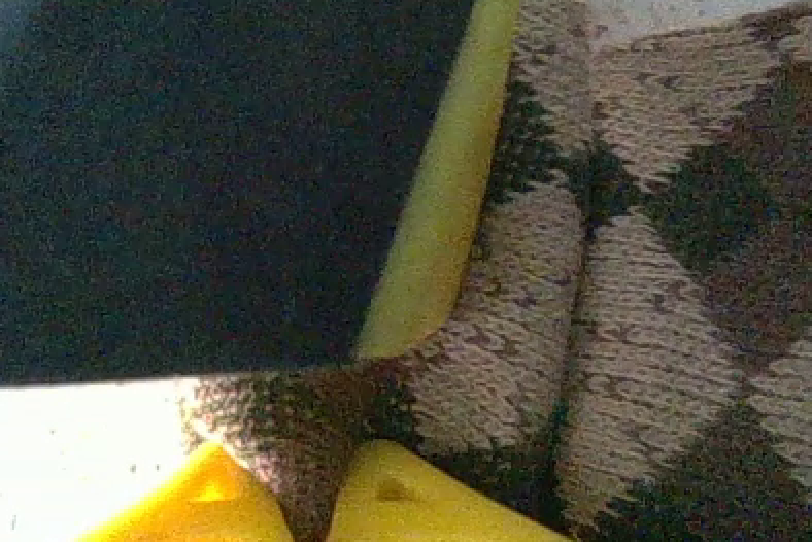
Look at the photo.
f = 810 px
### alignment move for the argyle sock seen at x=800, y=233?
Right 0.055 m, up 0.028 m

